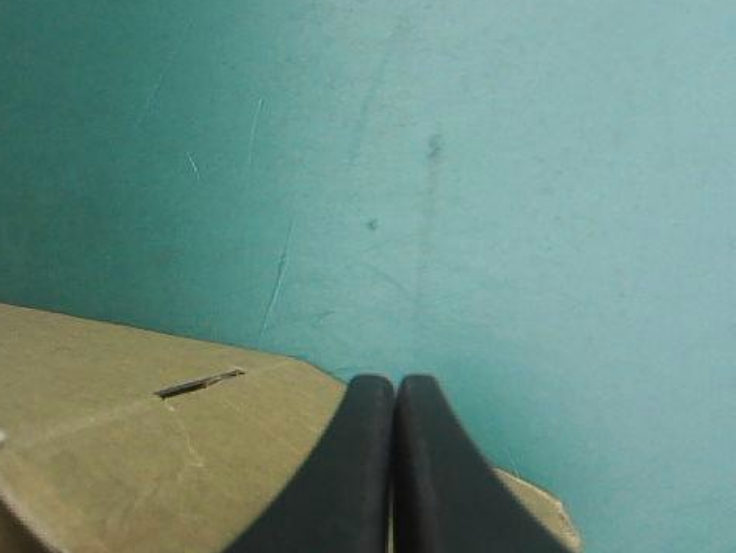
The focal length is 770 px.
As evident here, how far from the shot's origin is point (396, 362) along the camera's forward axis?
0.280m

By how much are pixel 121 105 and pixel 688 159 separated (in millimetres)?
215

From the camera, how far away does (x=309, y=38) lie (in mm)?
297

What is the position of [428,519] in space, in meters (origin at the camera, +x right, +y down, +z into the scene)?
(0.006, 0.025, 0.081)

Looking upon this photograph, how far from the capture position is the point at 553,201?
10.98 inches

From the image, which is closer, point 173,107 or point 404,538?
point 404,538

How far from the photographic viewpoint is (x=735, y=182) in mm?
272

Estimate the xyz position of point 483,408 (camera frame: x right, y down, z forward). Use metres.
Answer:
(0.040, 0.046, 0.274)

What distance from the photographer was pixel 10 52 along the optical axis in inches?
12.23

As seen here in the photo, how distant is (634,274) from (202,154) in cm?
16.6

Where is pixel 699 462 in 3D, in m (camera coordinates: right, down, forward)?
(0.111, 0.062, 0.264)

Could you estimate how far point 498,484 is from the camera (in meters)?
0.089

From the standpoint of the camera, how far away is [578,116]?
11.06 inches

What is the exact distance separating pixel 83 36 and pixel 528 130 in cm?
17.9

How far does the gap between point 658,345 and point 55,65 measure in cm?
25.2

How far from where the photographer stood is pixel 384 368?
28.0 cm

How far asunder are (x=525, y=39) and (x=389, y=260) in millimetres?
98

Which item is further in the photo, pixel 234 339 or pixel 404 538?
pixel 234 339

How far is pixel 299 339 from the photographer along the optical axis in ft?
0.935

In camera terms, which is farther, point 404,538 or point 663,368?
point 663,368

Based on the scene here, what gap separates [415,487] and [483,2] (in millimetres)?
242
